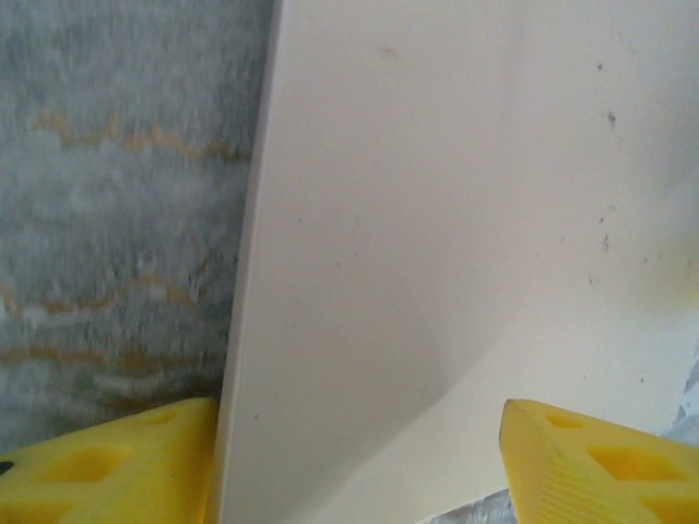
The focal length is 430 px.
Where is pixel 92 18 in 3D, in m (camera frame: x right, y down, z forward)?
(-0.046, -0.043, 0.074)

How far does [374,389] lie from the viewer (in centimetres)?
10.3

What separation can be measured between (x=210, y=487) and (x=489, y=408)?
8.3 centimetres

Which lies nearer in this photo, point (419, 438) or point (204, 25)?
point (204, 25)

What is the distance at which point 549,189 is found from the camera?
0.126m

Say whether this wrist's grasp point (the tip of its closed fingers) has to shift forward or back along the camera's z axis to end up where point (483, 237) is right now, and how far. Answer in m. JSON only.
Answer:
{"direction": "forward", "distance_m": 0.023}

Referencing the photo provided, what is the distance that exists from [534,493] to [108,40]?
112 millimetres

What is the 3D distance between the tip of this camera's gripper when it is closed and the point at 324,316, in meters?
0.025

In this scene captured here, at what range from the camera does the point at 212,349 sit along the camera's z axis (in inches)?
3.61

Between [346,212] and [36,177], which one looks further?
[346,212]

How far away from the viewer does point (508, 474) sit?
3.55 inches

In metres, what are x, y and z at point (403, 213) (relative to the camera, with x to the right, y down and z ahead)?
(0.011, -0.012, 0.101)

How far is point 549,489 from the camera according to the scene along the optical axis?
71mm

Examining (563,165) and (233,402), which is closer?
(233,402)

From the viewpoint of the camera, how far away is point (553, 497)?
0.228ft

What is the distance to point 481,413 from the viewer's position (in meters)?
0.128

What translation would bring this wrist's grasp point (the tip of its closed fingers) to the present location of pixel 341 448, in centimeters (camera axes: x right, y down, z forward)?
(-0.4, 0.8, 0.7)

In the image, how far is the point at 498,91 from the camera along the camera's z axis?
108mm

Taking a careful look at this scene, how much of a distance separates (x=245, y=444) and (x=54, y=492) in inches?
1.35

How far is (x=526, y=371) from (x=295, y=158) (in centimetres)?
10.1

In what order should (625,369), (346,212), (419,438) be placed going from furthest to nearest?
(625,369)
(419,438)
(346,212)

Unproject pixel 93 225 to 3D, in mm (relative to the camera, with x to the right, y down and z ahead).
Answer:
(-48, -7, 78)

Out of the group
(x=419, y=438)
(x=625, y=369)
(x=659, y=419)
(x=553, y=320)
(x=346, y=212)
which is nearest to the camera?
(x=346, y=212)

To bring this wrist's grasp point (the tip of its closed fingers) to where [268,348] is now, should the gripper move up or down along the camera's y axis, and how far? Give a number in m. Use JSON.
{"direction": "up", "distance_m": 0.017}

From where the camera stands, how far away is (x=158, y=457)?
0.220 feet

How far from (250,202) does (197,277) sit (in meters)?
0.019
